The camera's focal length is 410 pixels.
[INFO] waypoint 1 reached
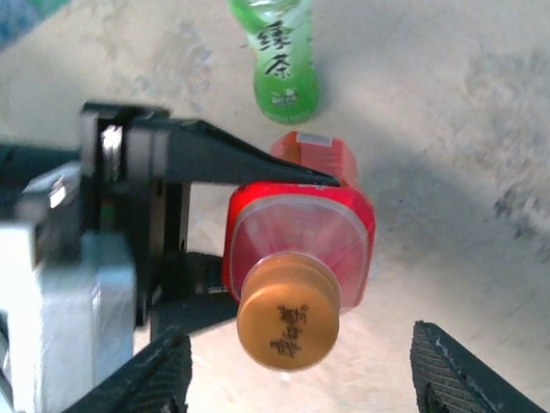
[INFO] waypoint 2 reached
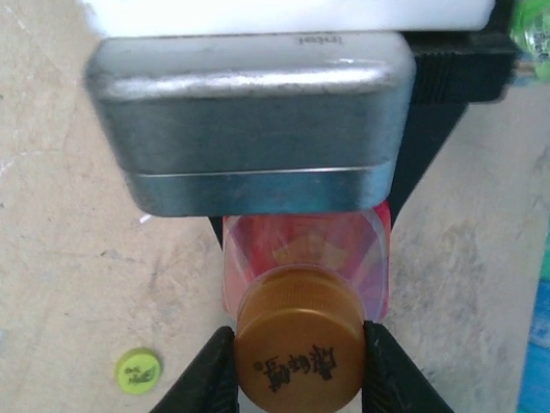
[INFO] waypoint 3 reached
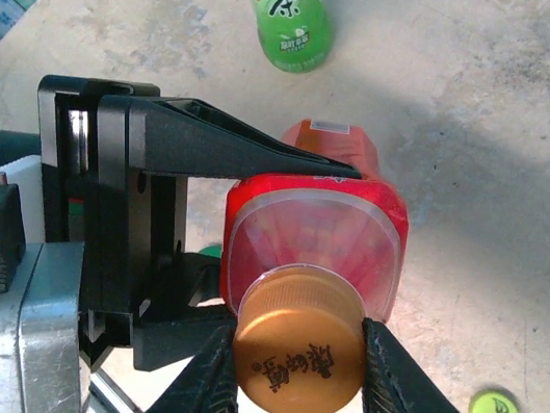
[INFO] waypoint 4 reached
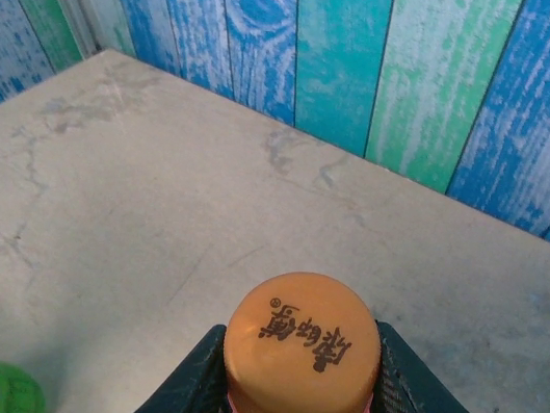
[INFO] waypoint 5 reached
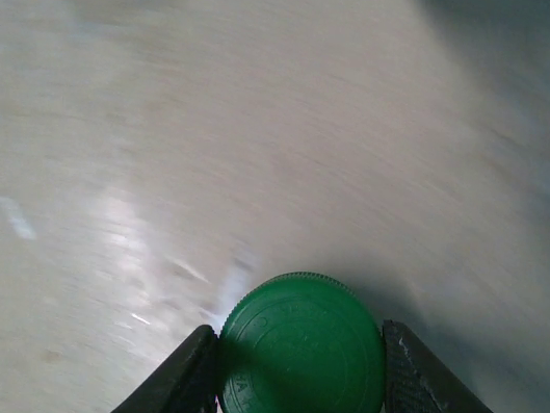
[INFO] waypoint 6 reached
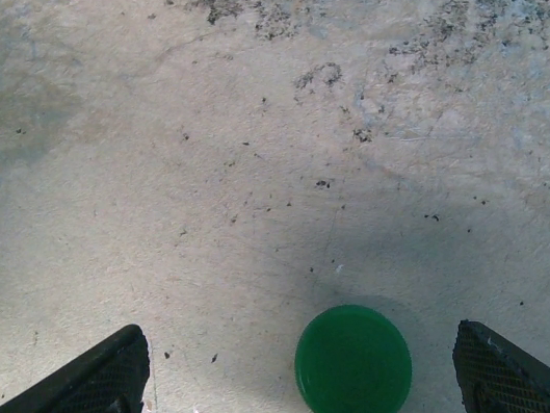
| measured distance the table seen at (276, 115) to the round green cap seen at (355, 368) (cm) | 10.3 |
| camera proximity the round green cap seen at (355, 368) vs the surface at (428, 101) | round green cap seen at (355, 368) |
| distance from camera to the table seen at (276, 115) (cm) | 17.2 |
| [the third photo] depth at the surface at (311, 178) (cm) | 12.7 |
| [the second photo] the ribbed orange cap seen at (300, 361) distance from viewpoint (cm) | 8.6 |
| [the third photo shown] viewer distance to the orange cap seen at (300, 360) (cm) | 8.7 |
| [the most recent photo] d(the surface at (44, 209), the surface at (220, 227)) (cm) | 7.7 |
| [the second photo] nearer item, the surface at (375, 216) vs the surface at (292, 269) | surface at (292, 269) |
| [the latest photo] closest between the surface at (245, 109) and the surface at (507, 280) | surface at (507, 280) |
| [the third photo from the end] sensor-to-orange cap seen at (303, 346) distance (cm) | 7.3 |
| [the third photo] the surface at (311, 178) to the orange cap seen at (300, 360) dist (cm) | 5.8 |
